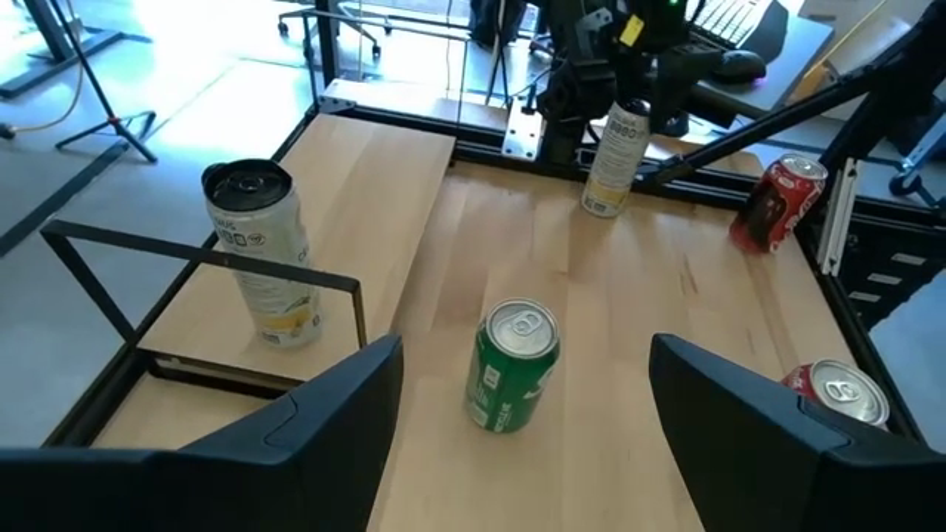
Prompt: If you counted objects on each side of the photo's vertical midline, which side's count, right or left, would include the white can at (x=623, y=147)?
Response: right

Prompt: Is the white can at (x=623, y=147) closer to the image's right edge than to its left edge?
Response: yes

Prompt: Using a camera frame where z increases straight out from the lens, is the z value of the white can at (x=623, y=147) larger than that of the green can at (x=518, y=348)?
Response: yes

